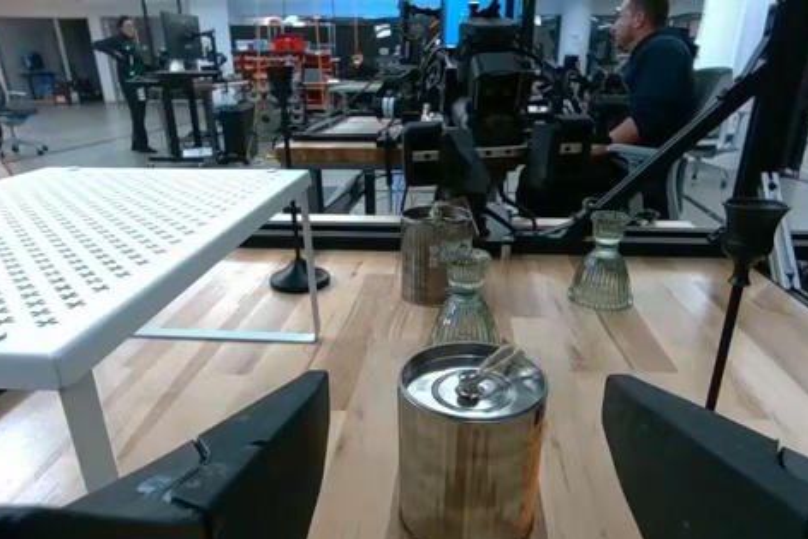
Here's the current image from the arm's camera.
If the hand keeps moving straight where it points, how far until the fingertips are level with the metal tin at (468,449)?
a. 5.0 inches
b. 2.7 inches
a
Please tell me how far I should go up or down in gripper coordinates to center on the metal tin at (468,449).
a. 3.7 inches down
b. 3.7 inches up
a
